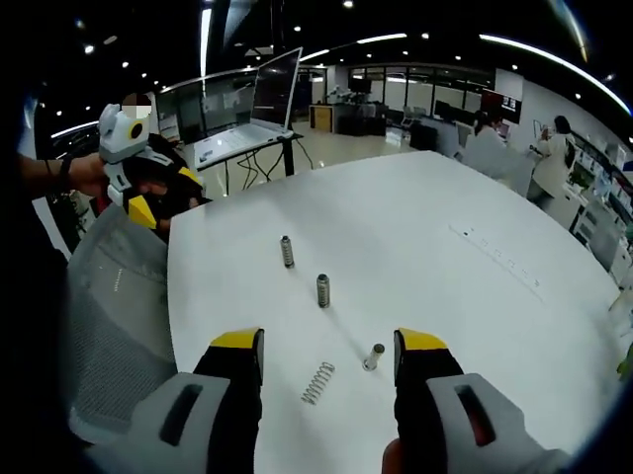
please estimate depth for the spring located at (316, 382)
19.7 cm.
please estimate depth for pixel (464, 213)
46.6 cm.
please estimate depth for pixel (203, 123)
446.4 cm.
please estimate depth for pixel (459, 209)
48.1 cm.
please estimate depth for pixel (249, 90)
446.9 cm.
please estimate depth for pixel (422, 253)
35.7 cm.
